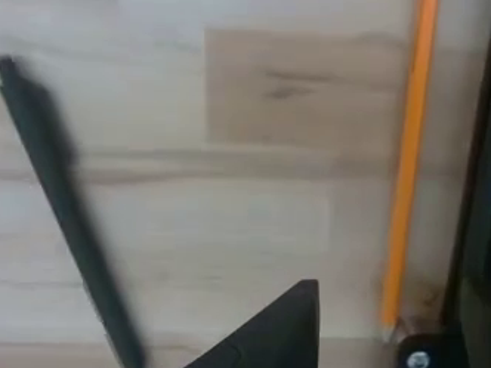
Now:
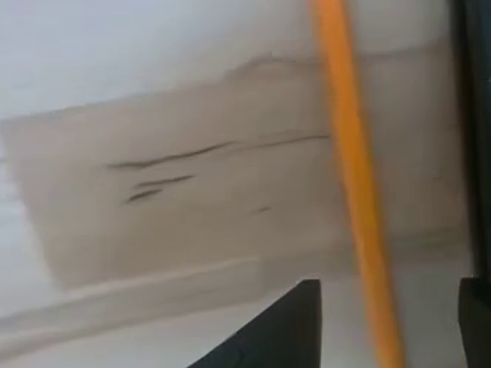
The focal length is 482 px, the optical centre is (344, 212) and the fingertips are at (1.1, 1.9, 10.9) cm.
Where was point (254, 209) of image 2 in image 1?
[343, 122]
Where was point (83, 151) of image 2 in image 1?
[253, 58]
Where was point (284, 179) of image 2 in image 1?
[366, 110]
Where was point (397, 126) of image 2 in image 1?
[441, 96]
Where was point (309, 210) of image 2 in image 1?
[374, 133]
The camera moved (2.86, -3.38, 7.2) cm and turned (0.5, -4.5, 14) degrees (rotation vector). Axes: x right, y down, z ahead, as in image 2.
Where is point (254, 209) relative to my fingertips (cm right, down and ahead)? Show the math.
Same point in image 1: (343, 122)
Lens distortion: small
Without the rotation = (343, 122) rotated by (-0.5, 4.5, -14) degrees = (359, 125)
Shift in x = 359 − 254 = 105 px
Pixels from centre = 359 − 344 = 15 px
Depth = (focal length × move right − pixels from centre × move ahead) ÷ shift = (482 × 2.86 − 15 × 7.2) ÷ 105 = (1378.52 − 108) ÷ 105 = 1270.52 ÷ 105 = 12.1 cm
Right of the camera = (x − centre x) × depth ÷ focal length = (254 − 344) × 12.1 ÷ 482 = -2.3 cm
Down from the camera = (y − centre y) × depth ÷ focal length = (209 − 212) × 12.1 ÷ 482 = -0.1 cm
Offset = (right, down, depth) − fingertips = (-2.3, -0.1, 12.1) − (1.1, 1.9, 10.9) = (-3.4, -2.0, 1.2) cm
Between the fingers? no
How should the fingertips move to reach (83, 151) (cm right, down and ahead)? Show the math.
Same point in image 1: (253, 58)
Lens distortion: small
Without the rotation = (253, 58) rotated by (-0.5, 4.5, -14) degrees = (258, 86)
Shift in x = 258 − 83 = 175 px
Pixels from centre = 258 − 344 = -86 px
Depth = (focal length × move right − pixels from centre × move ahead) ÷ shift = (482 × 2.86 − (-86) × 7.2) ÷ 175 = (1378.52 − (-619.2)) ÷ 175 = 1997.72 ÷ 175 = 11.4 cm
Right of the camera = (x − centre x) × depth ÷ focal length = (83 − 344) × 11.4 ÷ 482 = -6.2 cm
Down from the camera = (y − centre y) × depth ÷ focal length = (151 − 212) × 11.4 ÷ 482 = -1.4 cm
Offset = (right, down, depth) − fingertips = (-6.2, -1.4, 11.4) − (1.1, 1.9, 10.9) = (-7.3, -3.3, 0.5) cm
Between the fingers? no
